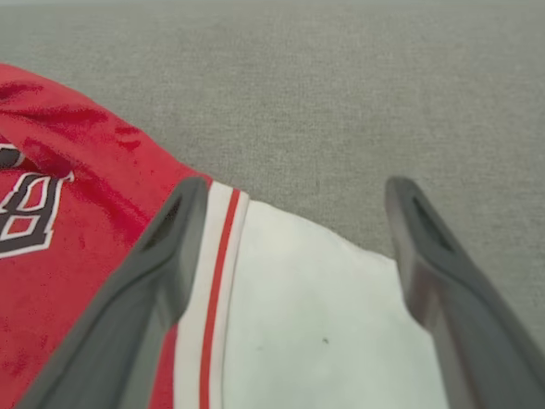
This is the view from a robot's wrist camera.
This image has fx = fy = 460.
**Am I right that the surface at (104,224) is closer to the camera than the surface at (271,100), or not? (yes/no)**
yes

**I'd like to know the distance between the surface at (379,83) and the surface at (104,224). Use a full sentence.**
Taking depth into account, the surface at (379,83) and the surface at (104,224) are 18.6 centimetres apart.

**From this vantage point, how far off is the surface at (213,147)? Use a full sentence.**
The surface at (213,147) appears at a camera distance of 25.6 centimetres.

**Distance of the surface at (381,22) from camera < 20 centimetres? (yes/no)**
no

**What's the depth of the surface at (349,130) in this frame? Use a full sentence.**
From the lens, the surface at (349,130) is about 25.8 centimetres away.

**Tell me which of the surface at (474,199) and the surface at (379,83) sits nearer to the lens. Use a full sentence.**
Of the surface at (474,199) and the surface at (379,83), the one in front from the camera's view is the surface at (474,199).

